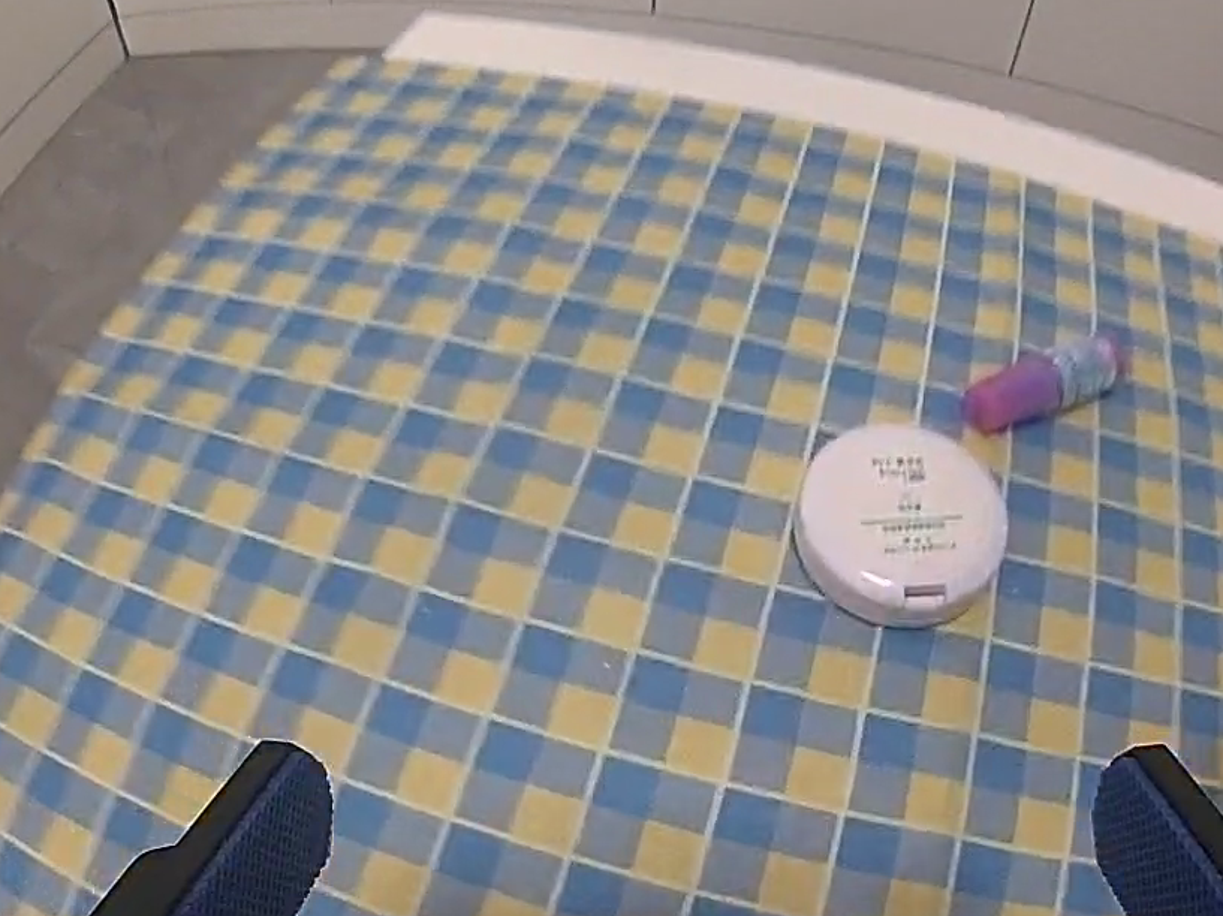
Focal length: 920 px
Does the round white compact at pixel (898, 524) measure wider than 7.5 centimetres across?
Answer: no
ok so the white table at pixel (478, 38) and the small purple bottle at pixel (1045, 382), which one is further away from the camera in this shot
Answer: The more distant is the white table.
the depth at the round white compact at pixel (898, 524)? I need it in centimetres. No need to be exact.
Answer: Roughly 23 centimetres.
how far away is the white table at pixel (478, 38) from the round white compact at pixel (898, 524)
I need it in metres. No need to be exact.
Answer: 0.31 metres
